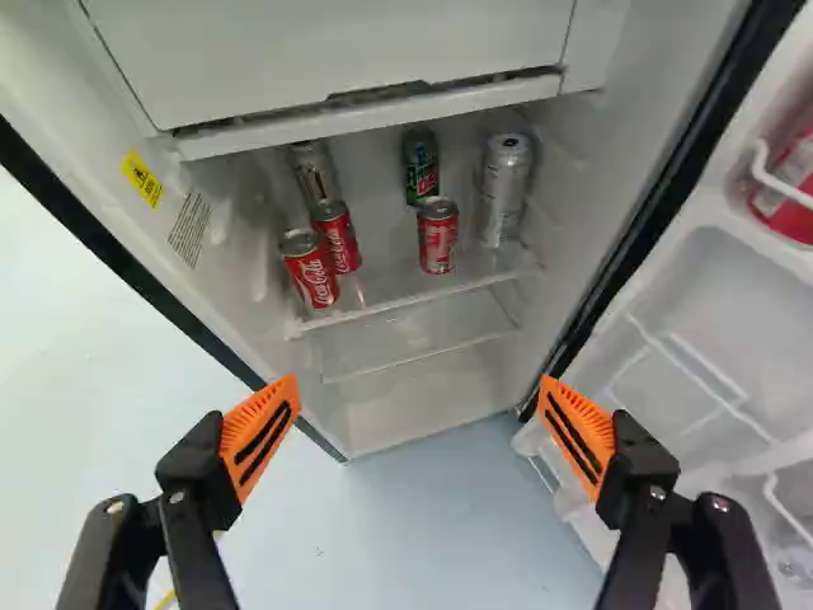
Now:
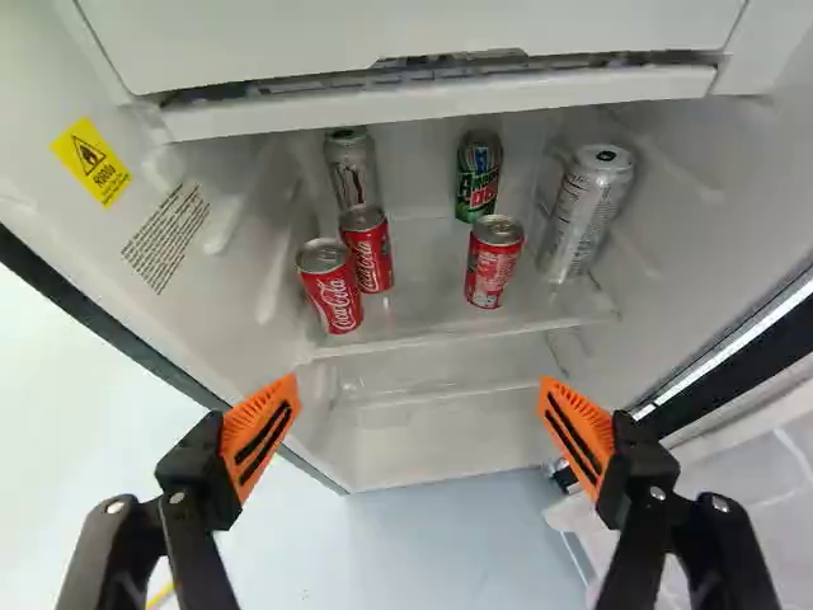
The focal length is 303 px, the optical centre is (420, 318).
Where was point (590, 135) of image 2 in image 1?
[500, 127]
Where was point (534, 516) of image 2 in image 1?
[506, 452]
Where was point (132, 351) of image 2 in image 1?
[175, 316]
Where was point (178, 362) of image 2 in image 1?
[207, 324]
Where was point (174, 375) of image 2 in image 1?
[206, 337]
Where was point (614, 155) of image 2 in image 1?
[516, 141]
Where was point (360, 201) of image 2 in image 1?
[323, 196]
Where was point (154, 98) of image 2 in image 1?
[171, 131]
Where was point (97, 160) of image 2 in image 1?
[144, 177]
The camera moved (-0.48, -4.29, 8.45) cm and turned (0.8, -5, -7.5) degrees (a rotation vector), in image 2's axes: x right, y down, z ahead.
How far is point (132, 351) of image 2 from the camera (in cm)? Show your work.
Match in image 1: (175, 316)
Lens distortion: small
Corrected for the turn = (175, 316) rotated by (-0.8, 5, 7.5) degrees = (218, 292)
Parallax in x = 218 − 132 = 86 px
Pixels from centre = 218 − 420 = -202 px
Depth = (focal length × move right − pixels from centre × move ahead) / parallax = (303 × (-0.48) − (-202) × 8.45) / 86 = (-145.44 − (-1706.9)) / 86 = 1561.46 / 86 = 18.2 cm
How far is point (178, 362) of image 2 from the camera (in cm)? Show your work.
Match in image 1: (207, 324)
Lens distortion: small
Corrected for the turn = (207, 324) rotated by (-0.8, 5, 7.5) degrees = (245, 303)
Parallax in x = 245 − 178 = 67 px
Pixels from centre = 245 − 420 = -175 px
Depth = (focal length × move right − pixels from centre × move ahead) / parallax = (303 × (-0.48) − (-175) × 8.45) / 67 = (-145.44 − (-1478.75)) / 67 = 1333.31 / 67 = 19.9 cm
